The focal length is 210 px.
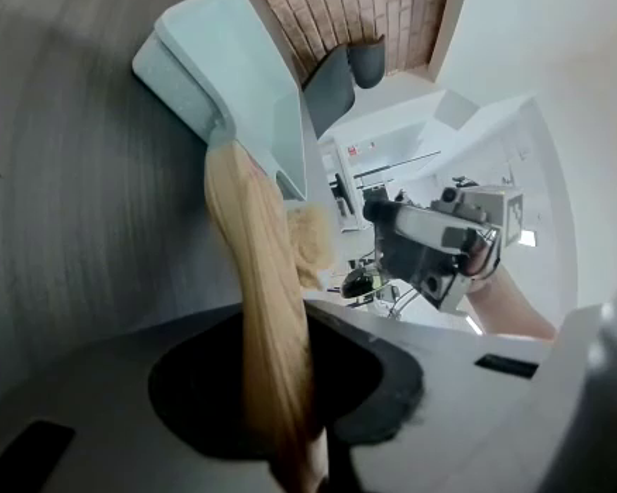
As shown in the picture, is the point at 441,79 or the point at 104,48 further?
the point at 441,79

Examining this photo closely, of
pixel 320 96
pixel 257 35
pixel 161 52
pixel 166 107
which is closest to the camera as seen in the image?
pixel 161 52

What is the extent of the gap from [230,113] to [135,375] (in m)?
0.120

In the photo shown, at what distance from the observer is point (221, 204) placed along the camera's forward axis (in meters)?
0.089

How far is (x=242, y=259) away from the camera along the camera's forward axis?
0.082 metres

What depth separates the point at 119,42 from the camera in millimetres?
47

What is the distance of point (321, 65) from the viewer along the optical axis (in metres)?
0.570

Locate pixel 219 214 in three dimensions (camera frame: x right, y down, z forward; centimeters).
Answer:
(-4.0, -1.3, 8.9)

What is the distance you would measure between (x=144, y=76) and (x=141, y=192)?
0.228ft

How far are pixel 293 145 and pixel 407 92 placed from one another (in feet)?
3.896

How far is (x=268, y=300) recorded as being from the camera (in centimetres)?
7.6

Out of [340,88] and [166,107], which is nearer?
[166,107]

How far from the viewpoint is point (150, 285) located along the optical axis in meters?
0.075

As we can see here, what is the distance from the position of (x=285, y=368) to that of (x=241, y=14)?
30.4 centimetres

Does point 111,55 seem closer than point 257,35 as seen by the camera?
Yes

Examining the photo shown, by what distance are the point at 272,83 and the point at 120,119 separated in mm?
237

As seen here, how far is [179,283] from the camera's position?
91 mm

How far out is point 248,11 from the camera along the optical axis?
13.8 cm

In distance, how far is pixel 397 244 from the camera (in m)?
0.234

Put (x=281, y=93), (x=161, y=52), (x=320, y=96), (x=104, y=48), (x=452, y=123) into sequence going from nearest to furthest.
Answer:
1. (x=104, y=48)
2. (x=161, y=52)
3. (x=281, y=93)
4. (x=320, y=96)
5. (x=452, y=123)

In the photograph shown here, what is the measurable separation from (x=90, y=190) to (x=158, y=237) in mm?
35

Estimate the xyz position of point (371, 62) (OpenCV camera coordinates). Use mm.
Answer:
(303, -766, 695)

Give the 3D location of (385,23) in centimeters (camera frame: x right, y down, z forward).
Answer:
(36.1, -87.4, 55.9)
